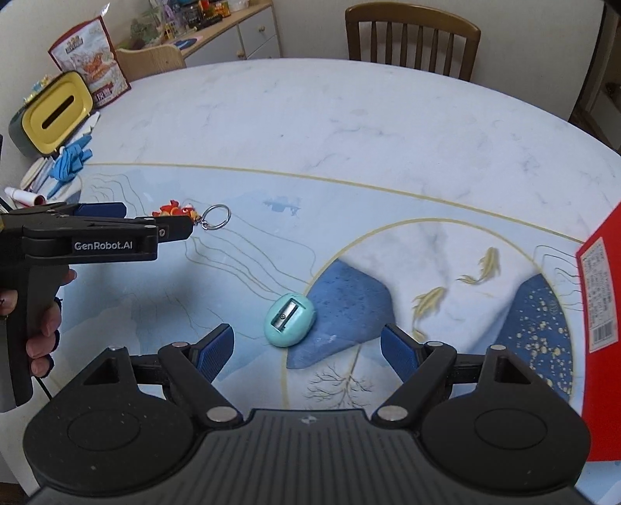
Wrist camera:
The photo places the surface at (528, 266) at a depth of 20.8cm.
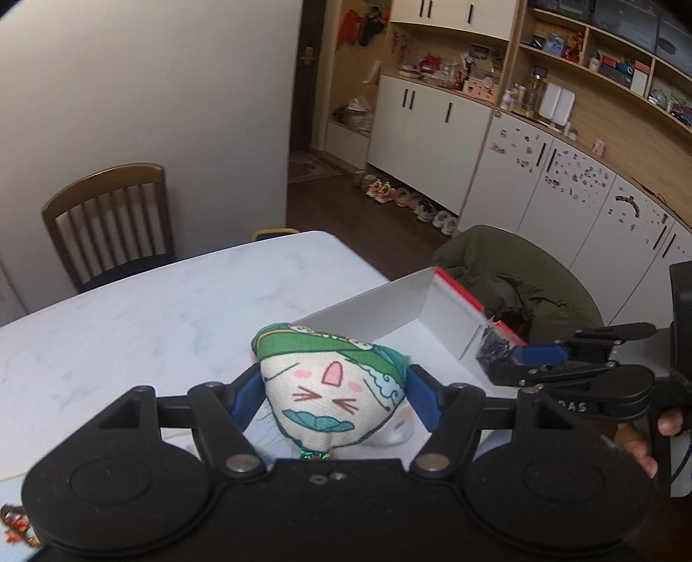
The photo places the surface at (546, 216) at a depth of 152.9cm.
